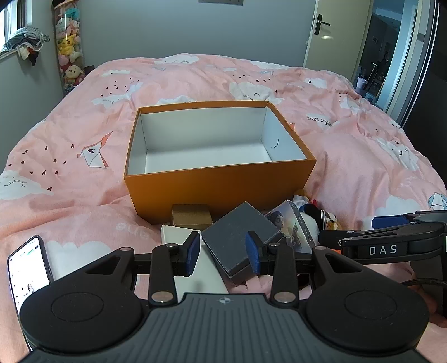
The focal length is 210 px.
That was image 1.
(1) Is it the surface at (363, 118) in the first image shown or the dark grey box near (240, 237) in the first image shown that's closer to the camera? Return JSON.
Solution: {"value": "dark grey box near (240, 237) in the first image shown"}
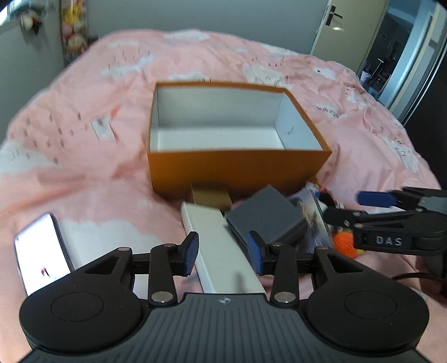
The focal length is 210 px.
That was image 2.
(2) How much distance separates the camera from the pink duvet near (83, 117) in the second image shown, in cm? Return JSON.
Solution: {"value_cm": 42.6}
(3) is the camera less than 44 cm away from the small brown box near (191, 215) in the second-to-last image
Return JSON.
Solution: {"value": true}
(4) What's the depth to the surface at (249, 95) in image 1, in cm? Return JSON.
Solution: {"value_cm": 73.2}
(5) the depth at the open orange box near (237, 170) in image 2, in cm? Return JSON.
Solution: {"value_cm": 32.0}
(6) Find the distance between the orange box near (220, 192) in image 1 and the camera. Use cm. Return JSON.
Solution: {"value_cm": 32.4}
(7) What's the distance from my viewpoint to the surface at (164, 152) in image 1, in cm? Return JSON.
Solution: {"value_cm": 48.0}
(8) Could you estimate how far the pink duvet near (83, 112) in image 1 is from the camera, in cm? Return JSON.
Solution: {"value_cm": 55.5}
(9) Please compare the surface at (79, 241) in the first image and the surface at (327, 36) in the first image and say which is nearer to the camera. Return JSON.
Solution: {"value": "surface at (79, 241) in the first image"}
